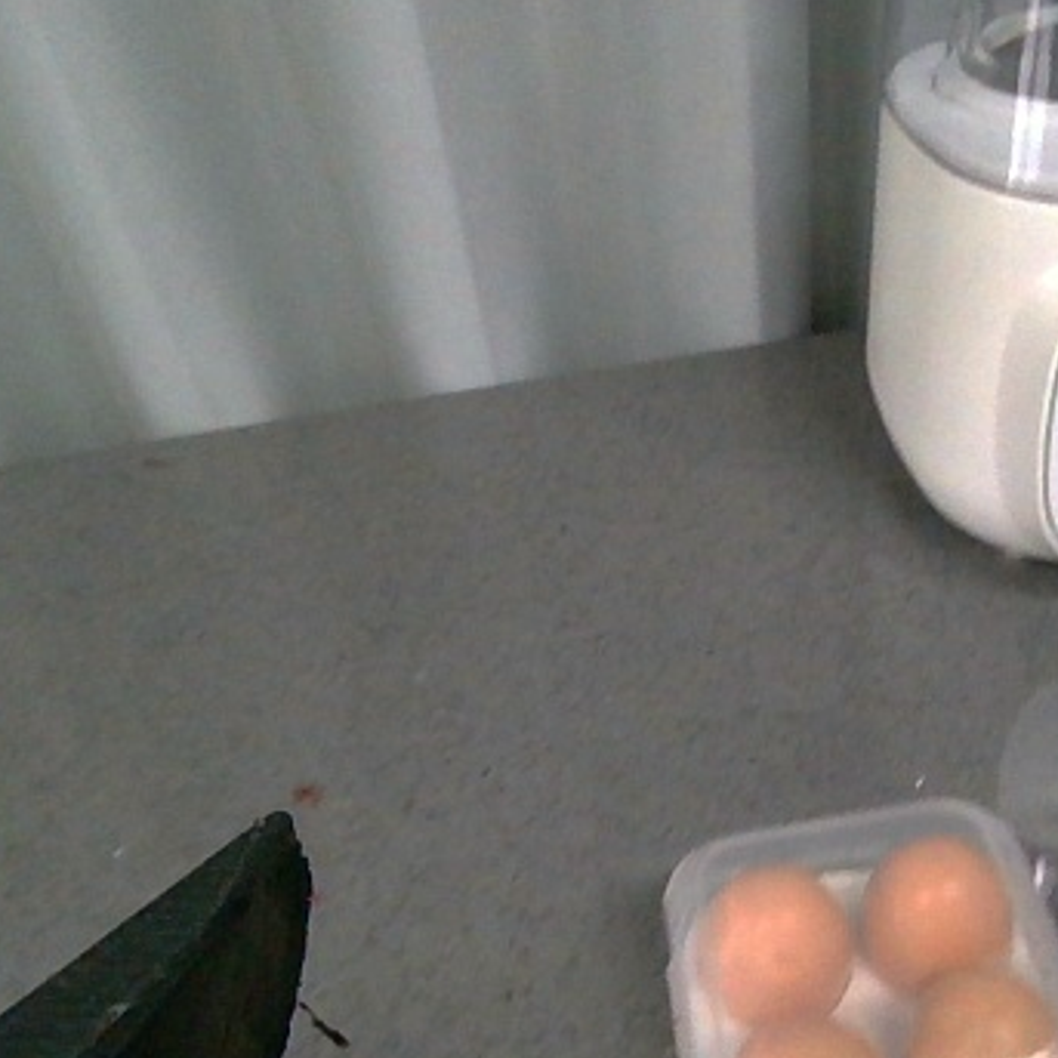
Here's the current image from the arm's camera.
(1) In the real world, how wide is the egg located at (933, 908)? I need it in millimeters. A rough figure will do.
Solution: Approx. 39 millimeters
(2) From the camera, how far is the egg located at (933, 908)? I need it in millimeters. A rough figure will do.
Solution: Approx. 320 millimeters
